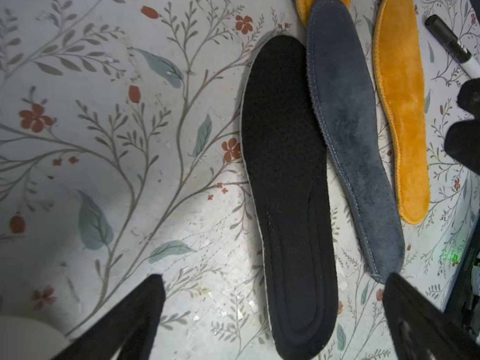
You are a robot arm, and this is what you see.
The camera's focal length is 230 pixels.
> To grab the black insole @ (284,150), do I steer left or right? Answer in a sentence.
I'd say right.
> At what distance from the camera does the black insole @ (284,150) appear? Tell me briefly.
Approximately 0.182 m.
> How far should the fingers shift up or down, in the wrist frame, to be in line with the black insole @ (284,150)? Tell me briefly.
Should be 0.010 m up.
